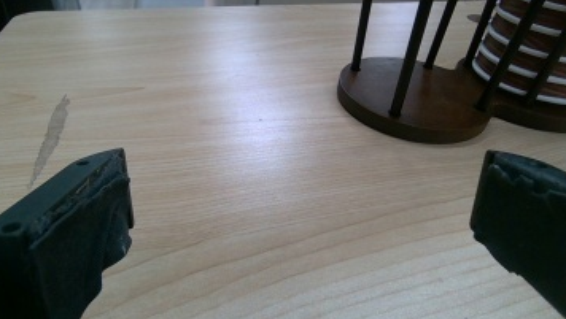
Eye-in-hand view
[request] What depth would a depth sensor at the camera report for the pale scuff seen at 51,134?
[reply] 0.199 meters
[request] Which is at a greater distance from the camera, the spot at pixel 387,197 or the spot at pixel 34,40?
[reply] the spot at pixel 34,40
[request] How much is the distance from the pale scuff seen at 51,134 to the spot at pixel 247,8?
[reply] 0.293 meters
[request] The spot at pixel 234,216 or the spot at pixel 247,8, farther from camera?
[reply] the spot at pixel 247,8
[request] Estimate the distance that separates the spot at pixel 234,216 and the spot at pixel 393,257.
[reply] 0.074 meters
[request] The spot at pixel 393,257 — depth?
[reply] 0.154 meters
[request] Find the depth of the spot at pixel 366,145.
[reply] 0.217 meters
